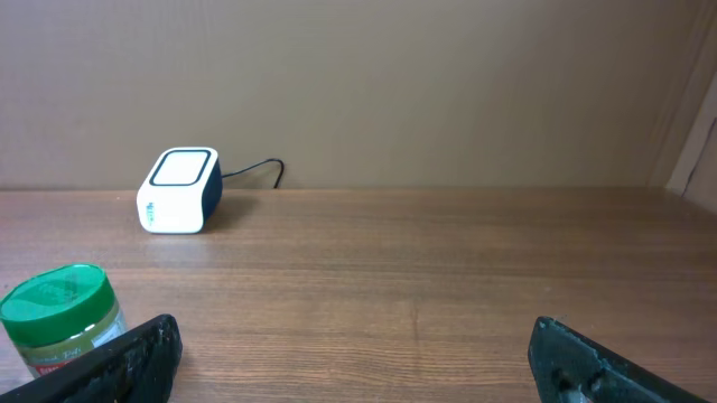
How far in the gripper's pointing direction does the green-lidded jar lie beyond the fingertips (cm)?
12.0 cm.
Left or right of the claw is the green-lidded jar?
Left.
